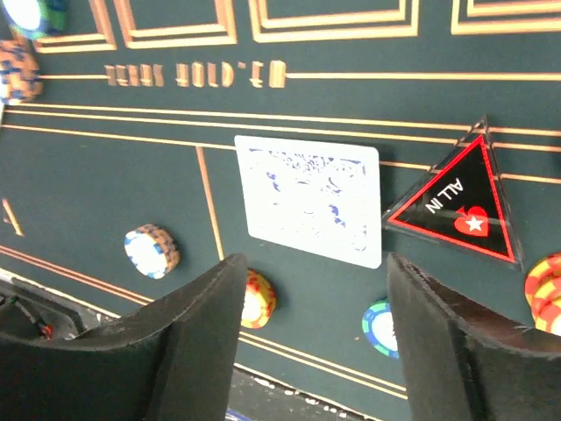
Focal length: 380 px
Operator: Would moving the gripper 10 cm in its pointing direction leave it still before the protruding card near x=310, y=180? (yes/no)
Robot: No.
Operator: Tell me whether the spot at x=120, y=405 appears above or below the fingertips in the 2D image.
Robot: Below.
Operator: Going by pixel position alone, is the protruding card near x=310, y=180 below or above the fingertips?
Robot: Above.
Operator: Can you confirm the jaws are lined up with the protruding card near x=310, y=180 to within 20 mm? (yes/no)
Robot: Yes.
